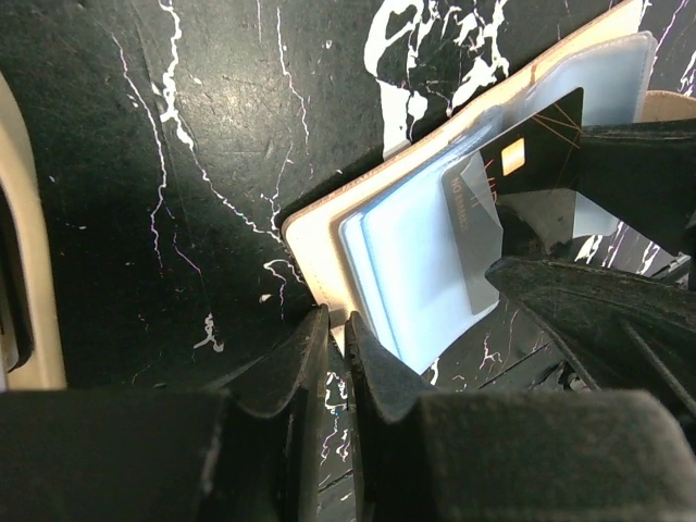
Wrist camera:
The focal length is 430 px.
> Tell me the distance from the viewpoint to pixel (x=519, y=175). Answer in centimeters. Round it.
Approximately 15 cm.
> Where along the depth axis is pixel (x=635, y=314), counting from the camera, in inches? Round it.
The camera is 4 in from pixel (x=635, y=314).
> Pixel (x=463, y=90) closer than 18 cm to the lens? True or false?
true
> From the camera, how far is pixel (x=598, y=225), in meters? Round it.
Roughly 0.18 m.
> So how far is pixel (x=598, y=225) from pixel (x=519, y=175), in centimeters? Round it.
About 6 cm apart.
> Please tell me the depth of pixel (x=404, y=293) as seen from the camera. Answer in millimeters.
It's 151 mm away.
